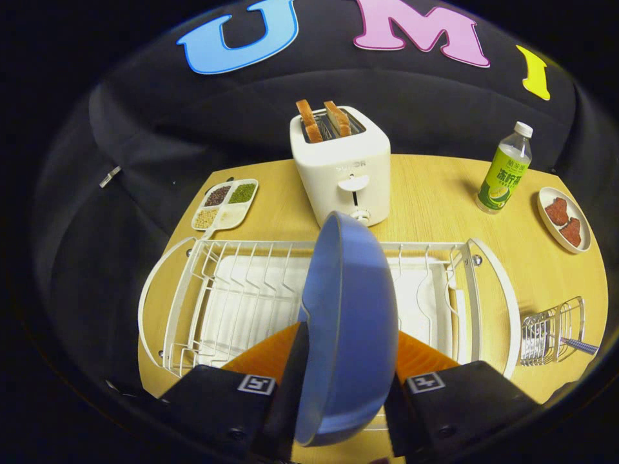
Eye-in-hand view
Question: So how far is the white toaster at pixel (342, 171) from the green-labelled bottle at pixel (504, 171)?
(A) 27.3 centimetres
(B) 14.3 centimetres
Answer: (A) 27.3 centimetres

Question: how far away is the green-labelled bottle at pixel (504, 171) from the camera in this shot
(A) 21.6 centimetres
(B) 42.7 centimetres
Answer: (A) 21.6 centimetres

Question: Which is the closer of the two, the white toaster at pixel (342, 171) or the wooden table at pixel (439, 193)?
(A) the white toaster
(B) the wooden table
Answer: (A) the white toaster

